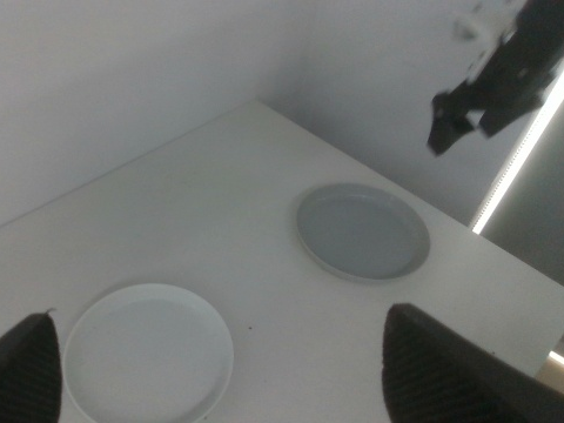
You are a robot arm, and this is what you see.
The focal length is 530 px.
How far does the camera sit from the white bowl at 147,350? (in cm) Close to 61.5 cm.
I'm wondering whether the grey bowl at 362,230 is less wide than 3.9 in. No
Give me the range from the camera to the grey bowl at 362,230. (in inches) The grey bowl at 362,230 sits about 29.7 in away.
